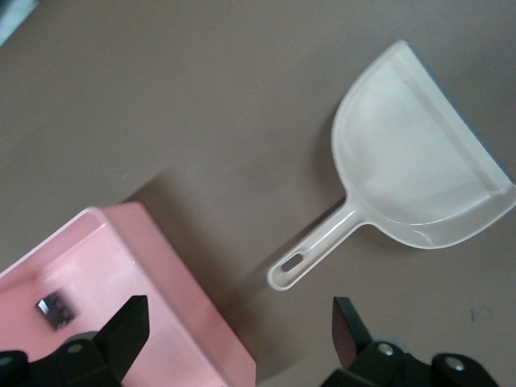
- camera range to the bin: 452 mm
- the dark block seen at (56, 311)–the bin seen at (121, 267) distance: 125 mm
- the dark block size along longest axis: 53 mm
